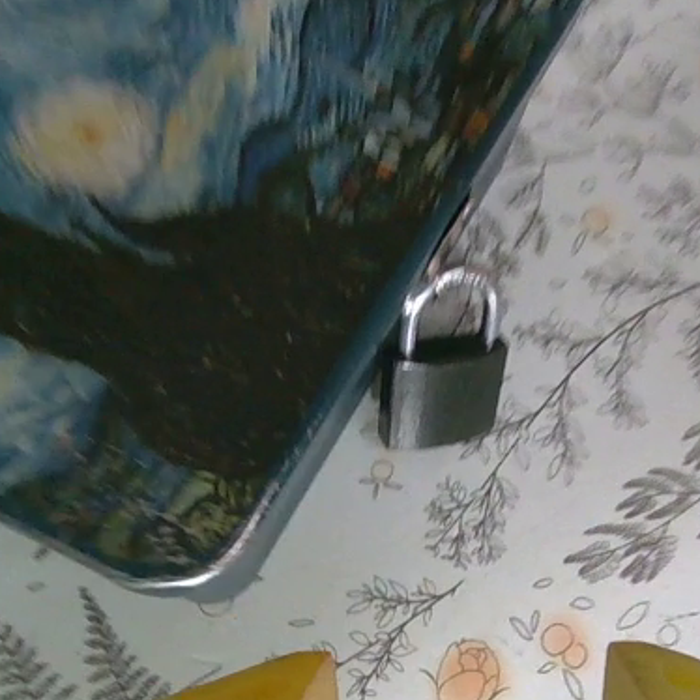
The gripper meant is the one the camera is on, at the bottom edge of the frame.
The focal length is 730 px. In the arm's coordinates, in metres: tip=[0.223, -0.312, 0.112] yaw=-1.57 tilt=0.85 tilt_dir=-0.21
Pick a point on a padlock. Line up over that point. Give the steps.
Padlock: pixel (442, 382)
Where the gripper would land: (380, 690)
Gap right in the picture ~ 0.009 m
Gap up in the picture ~ 0.071 m
Picture right, in the arm's axes = (cos(yaw), sin(yaw)) = (cos(-1.57), sin(-1.57)) = (0.001, -1.000)
Picture up, in the arm's axes = (-sin(yaw), cos(yaw)) = (1.000, 0.001)
Move = gap right * picture right + gap up * picture up = 0.009 * (0.001, -1.000) + 0.071 * (1.000, 0.001) = (0.071, -0.009) m
Target = tip + move = (0.223, -0.312) + (0.071, -0.009) = (0.294, -0.321) m
Distance to move = sqrt(0.071**2 + (-0.009)**2) = 0.072 m
Lined up before the move (within 0.02 m)? 0.072 >= 0.02, so no
